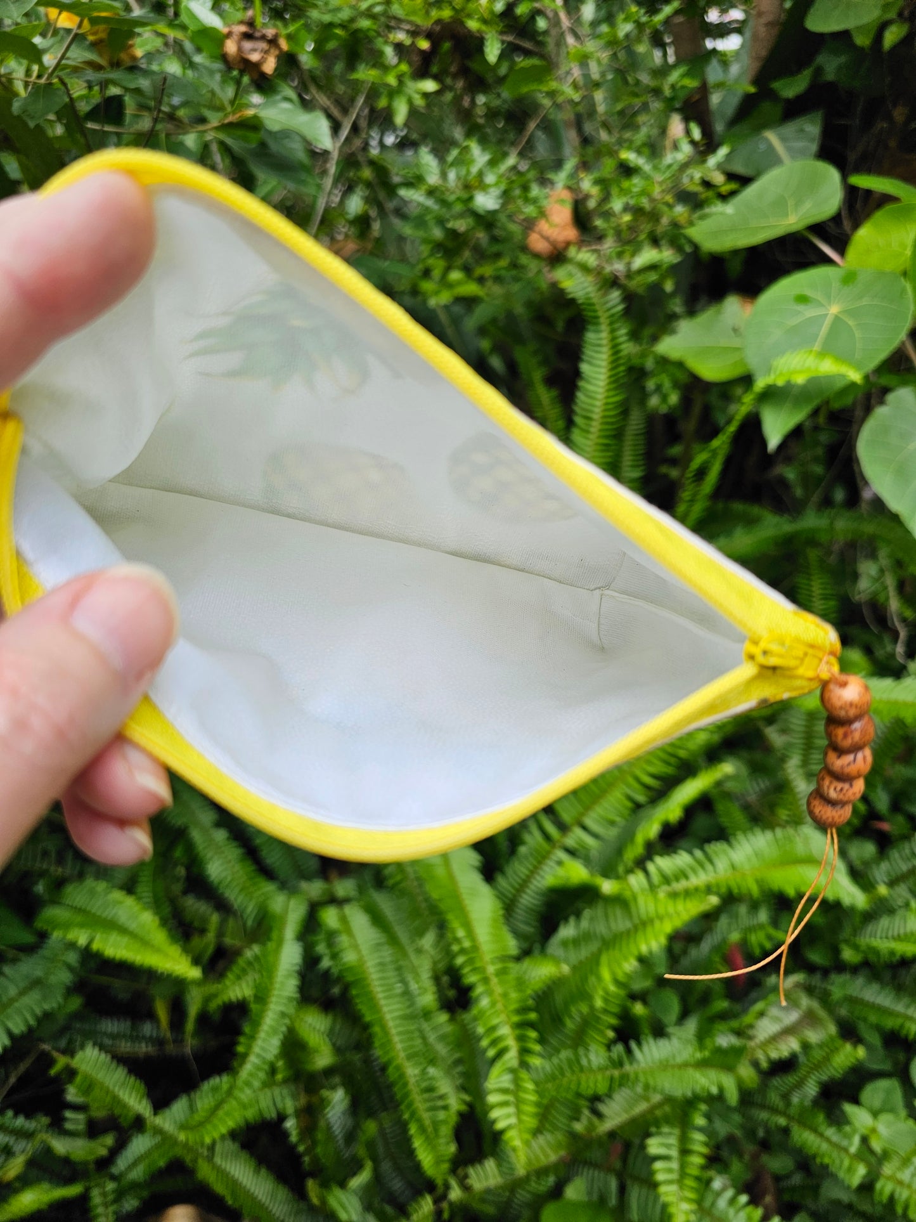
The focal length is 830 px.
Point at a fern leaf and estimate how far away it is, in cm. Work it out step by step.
Position in the image: (490, 985)
Edge pixels: (456, 851), (529, 1137)
Size in the image = sqrt((529 - 456)^2 + (1137 - 851)^2) = 295 px
Physical size: about 16.4 cm
Depth = focal length * physical size / size in the image = 830 * 16.4 / 295 = 46.1 cm
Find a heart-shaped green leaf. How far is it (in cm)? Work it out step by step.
Position in the image: (772, 207)
Edge pixels: (694, 241), (839, 177)
Size in the image = sqrt((839 - 694)^2 + (241 - 177)^2) = 158 px
Physical size: about 8.2 cm
Depth = focal length * physical size / size in the image = 830 * 8.2 / 158 = 43.1 cm
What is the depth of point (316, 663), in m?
0.360
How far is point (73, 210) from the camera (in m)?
0.255
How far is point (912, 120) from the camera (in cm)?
47.6
